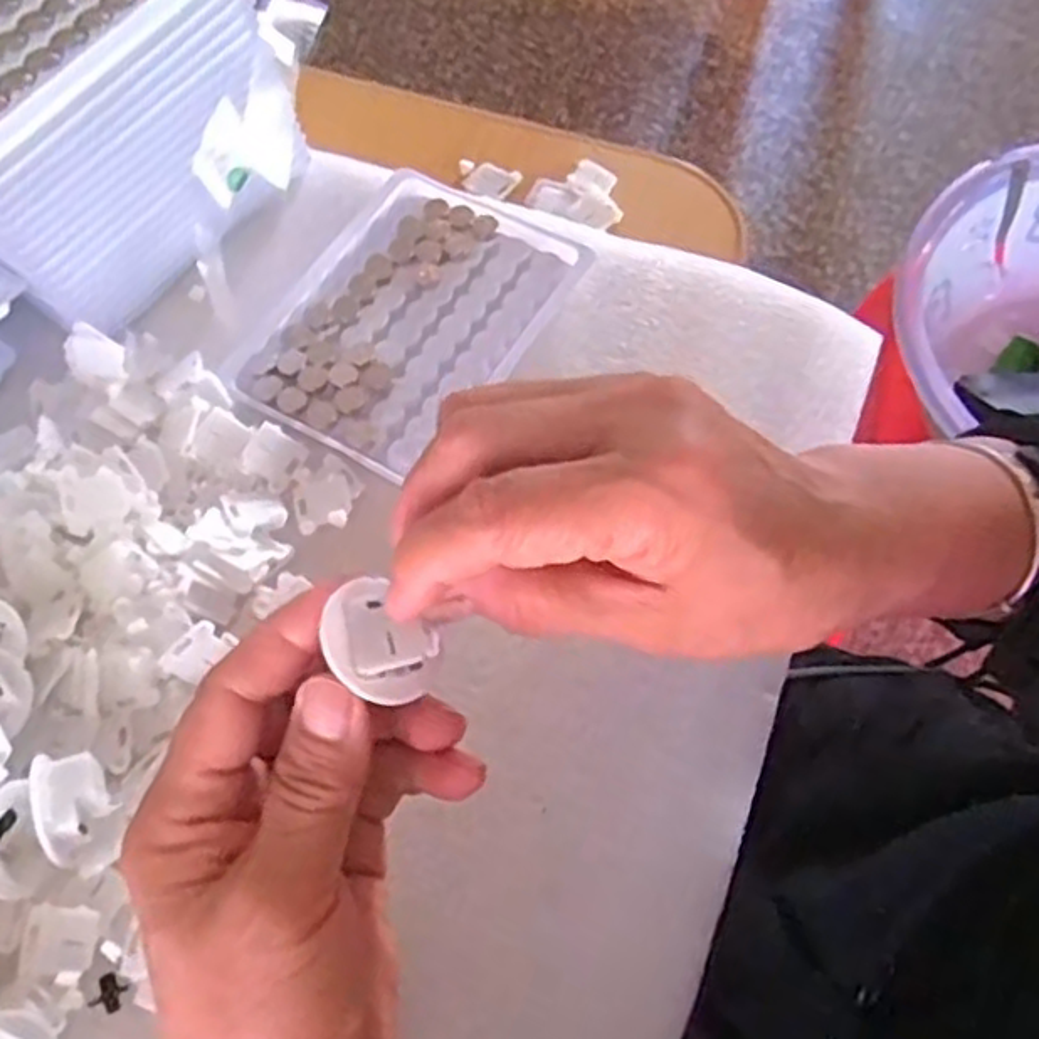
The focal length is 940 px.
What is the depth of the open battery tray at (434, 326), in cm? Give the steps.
Edges: (502, 203), (325, 443)
Actual span ≈ 11.7 cm
Span in pixels = √((502 - 325)² + (443 - 203)²) = 298 px
Depth = focal length · actual span / span in pixels = 940 · 11.7 / 298 = 36.9 cm
